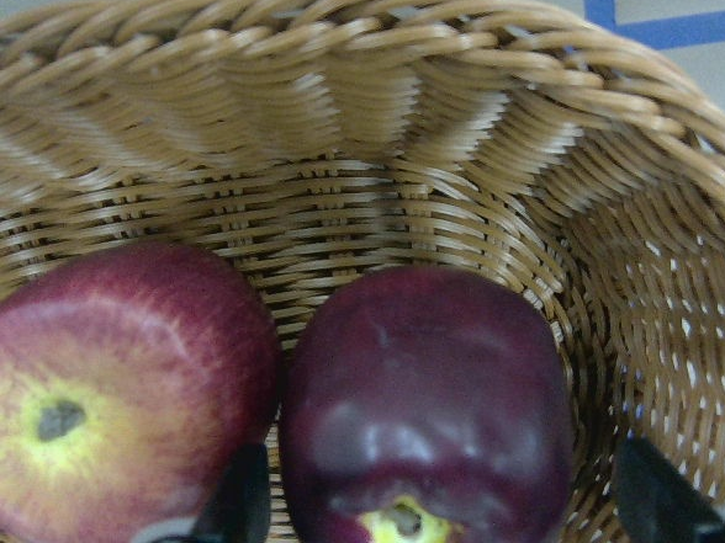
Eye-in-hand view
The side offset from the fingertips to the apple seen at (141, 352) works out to 2.7 in to the left.
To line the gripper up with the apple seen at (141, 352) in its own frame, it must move 1.5 in up.
